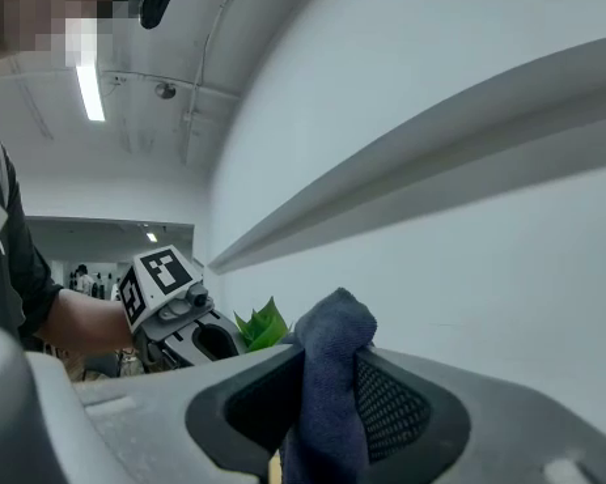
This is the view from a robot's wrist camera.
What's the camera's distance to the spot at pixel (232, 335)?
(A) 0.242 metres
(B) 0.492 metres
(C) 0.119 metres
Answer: A
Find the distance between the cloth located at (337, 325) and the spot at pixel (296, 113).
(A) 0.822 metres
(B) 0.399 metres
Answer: A
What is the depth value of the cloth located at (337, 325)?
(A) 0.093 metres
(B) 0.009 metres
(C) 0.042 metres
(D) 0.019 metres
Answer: A
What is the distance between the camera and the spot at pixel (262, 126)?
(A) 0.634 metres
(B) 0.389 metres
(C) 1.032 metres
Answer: C
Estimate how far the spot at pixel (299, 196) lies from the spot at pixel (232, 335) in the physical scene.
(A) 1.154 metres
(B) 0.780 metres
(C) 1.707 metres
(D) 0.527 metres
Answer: D
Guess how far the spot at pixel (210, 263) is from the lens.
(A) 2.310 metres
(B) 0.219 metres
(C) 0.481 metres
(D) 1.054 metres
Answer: A
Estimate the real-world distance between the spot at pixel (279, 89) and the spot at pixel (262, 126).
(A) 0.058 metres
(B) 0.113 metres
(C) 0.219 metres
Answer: C
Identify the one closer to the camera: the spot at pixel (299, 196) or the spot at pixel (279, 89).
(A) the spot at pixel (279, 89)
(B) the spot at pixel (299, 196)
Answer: B
